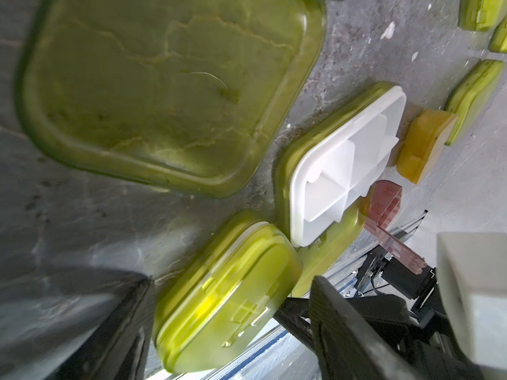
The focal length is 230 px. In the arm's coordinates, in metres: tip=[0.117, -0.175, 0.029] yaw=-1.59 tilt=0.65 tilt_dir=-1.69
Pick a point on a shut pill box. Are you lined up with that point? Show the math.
Shut pill box: pixel (215, 310)
Spot straight below the gripper: (229, 292)
Error right in the image ≈ -0.007 m
Error up in the image ≈ -0.005 m
Image right, in the arm's axes = (cos(yaw), sin(yaw)) = (cos(-1.59), sin(-1.59)) = (-0.019, -1.000)
Image up, in the arm's axes = (-sin(yaw), cos(yaw)) = (1.000, -0.019)
Move = error right * image right + error up * image up = -0.007 * (-0.019, -1.000) + (-0.005) * (1.000, -0.019) = (-0.005, 0.007) m
Goal = tip + move = (0.117, -0.175) + (-0.005, 0.007) = (0.112, -0.168) m
Length of the move = sqrt((-0.005)^2 + 0.007^2) = 0.009 m
Lined up (within 0.02 m)? 0.009 < 0.02, so yes
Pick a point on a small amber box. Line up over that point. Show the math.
Small amber box: pixel (426, 143)
Spot straight below the gripper: (229, 292)
Error right in the image ≈ 0.216 m
Error up in the image ≈ -0.001 m
Image right, in the arm's axes = (cos(yaw), sin(yaw)) = (cos(-1.59), sin(-1.59)) = (-0.019, -1.000)
Image up, in the arm's axes = (-sin(yaw), cos(yaw)) = (1.000, -0.019)
Move = error right * image right + error up * image up = 0.216 * (-0.019, -1.000) + (-0.001) * (1.000, -0.019) = (-0.005, -0.216) m
Goal = tip + move = (0.117, -0.175) + (-0.005, -0.216) = (0.112, -0.391) m
Length of the move = sqrt((-0.005)^2 + (-0.216)^2) = 0.216 m
Lined up before the move (within 0.02 m)? 0.216 >= 0.02, so no
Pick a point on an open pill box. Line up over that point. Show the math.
Open pill box: pixel (349, 164)
Spot straight below the gripper: (229, 292)
Error right in the image ≈ 0.076 m
Error up in the image ≈ 0.029 m
Image right, in the arm's axes = (cos(yaw), sin(yaw)) = (cos(-1.59), sin(-1.59)) = (-0.019, -1.000)
Image up, in the arm's axes = (-sin(yaw), cos(yaw)) = (1.000, -0.019)
Move = error right * image right + error up * image up = 0.076 * (-0.019, -1.000) + 0.029 * (1.000, -0.019) = (0.028, -0.077) m
Goal = tip + move = (0.117, -0.175) + (0.028, -0.077) = (0.145, -0.252) m
Length of the move = sqrt(0.028^2 + (-0.077)^2) = 0.082 m
Lined up before the move (within 0.02 m)? 0.082 >= 0.02, so no
